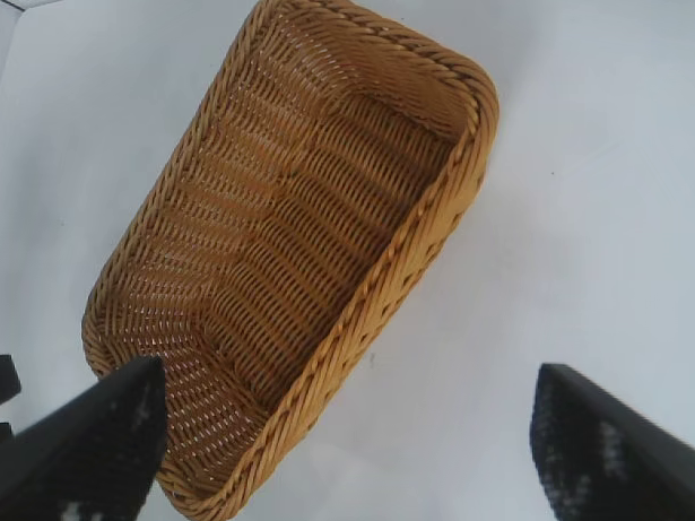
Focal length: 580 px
Q1. What's the difference between how far the point at <234, 60> is and how far the point at <578, 470> is from the camera?
A1. Roughly 26.3 centimetres.

Q2. How much larger is the depth of the point at <80, 286> than that of the point at <254, 38>?
A2. Approximately 16.8 centimetres.

Q3. Determine whether the point at <617, 261> is positioned at a distance of less than 13 centimetres from the camera. Write 1 for yes and 0 for no.
A3. 0

Q4. Which is at less depth: the point at <641, 208> or the point at <111, 345>?
A4. The point at <641, 208> sits closer.

Q5. dist the point at <578, 470> to the point at <111, 345>?
A5. Around 33.7 centimetres, point to point.

